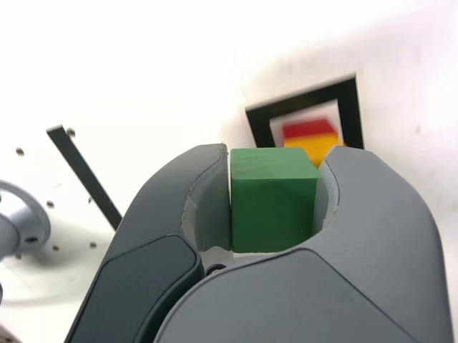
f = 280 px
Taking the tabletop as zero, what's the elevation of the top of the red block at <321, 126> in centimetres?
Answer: roughly 2.6 centimetres
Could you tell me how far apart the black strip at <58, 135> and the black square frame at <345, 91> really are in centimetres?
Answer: roughly 27.2 centimetres
